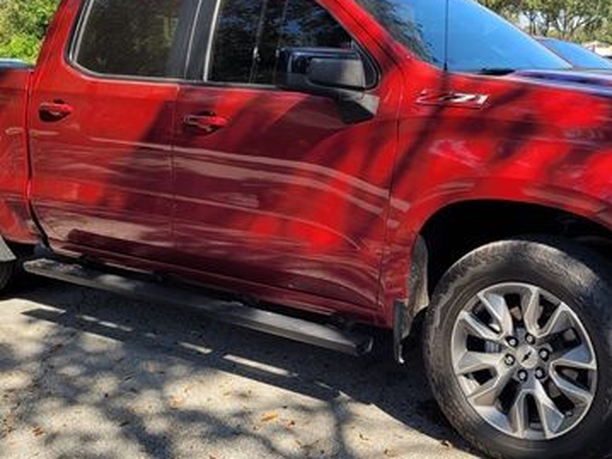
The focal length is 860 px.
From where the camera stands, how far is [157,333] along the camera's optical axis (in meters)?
4.85

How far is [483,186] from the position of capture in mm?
3082

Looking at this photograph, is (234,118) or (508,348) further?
(234,118)

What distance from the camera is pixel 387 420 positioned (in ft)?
12.1

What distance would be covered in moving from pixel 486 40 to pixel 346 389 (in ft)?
5.80

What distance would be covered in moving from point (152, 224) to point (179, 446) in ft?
3.78

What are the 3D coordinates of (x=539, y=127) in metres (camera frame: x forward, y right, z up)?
(2.97, 0.83, 0.36)

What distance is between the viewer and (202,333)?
4831 millimetres

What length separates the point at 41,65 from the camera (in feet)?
15.2

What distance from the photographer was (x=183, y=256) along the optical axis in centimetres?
413

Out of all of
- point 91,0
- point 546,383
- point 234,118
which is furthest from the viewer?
point 91,0

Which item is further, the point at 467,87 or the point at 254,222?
the point at 254,222

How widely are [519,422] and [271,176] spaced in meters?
1.42

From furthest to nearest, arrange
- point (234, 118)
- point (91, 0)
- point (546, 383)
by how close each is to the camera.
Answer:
point (91, 0) → point (234, 118) → point (546, 383)

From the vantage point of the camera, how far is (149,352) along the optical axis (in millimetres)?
4560

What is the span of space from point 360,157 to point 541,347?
1.01 m

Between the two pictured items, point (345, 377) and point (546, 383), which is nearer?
point (546, 383)

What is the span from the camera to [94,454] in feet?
11.3

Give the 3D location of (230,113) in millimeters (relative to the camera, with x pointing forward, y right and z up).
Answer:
(3786, -326, 509)

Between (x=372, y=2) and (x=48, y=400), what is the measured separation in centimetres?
226

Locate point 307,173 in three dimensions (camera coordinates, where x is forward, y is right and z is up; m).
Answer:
(3.57, 0.01, 0.23)

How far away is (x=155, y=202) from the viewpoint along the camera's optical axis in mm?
4139

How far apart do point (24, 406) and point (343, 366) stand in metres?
1.48
